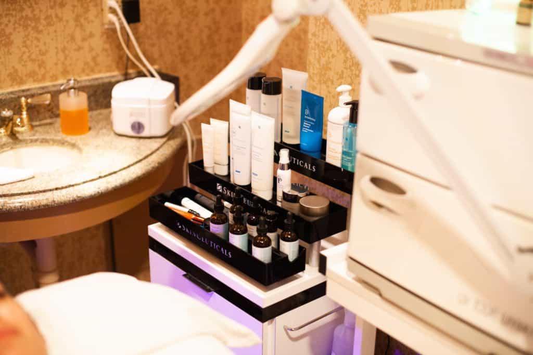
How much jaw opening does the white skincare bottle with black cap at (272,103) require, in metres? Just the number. 0.05
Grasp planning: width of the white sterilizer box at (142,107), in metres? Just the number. 0.17
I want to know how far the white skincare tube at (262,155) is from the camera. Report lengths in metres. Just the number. 2.14
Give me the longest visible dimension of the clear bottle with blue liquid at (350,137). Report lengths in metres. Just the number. 0.15
